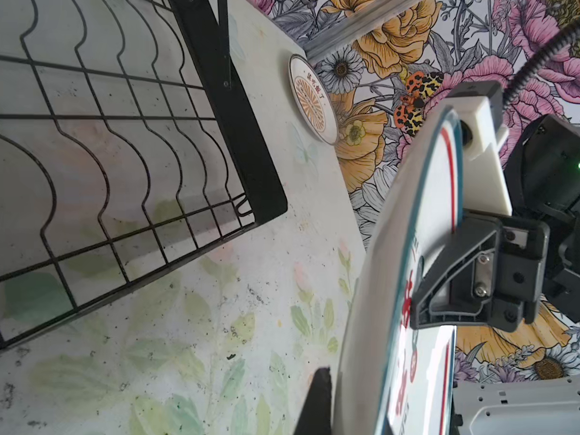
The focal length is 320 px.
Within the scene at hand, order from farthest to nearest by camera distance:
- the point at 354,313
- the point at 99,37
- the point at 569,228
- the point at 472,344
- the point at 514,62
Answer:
the point at 472,344
the point at 514,62
the point at 99,37
the point at 569,228
the point at 354,313

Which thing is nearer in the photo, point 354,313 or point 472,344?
point 354,313

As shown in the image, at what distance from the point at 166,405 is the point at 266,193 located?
212 millimetres

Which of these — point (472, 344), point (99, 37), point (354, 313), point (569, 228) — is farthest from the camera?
point (472, 344)

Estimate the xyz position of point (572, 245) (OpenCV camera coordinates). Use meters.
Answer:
(0.239, 0.023, 0.237)

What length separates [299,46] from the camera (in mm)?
784

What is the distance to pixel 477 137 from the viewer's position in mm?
172

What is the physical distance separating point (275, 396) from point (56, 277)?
24.4cm

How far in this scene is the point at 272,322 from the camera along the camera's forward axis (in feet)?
1.346

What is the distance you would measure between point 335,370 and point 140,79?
1.417ft

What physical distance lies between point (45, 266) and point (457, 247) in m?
0.255

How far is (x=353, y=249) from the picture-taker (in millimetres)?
694

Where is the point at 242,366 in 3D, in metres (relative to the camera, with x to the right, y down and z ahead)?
(-0.046, 0.144, 0.355)

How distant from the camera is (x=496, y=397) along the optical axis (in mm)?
401

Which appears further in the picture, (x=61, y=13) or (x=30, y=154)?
(x=61, y=13)

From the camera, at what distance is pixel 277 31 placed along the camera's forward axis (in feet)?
2.285

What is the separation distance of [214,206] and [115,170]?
0.096 meters

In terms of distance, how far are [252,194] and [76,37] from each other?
0.203m

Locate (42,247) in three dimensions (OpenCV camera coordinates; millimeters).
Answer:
(-159, 18, 244)

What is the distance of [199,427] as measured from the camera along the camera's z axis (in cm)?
29.9

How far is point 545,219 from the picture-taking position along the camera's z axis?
231 millimetres

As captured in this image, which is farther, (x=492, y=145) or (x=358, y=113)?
(x=358, y=113)

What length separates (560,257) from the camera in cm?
24.1
